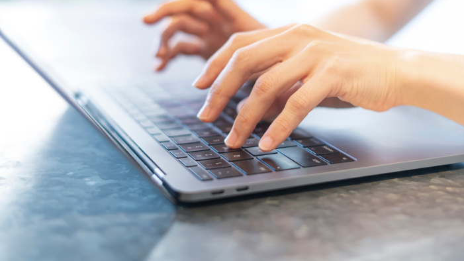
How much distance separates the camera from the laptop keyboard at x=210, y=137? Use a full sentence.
The z-distance from the camera to the laptop keyboard at x=210, y=137 is 53.6 cm.
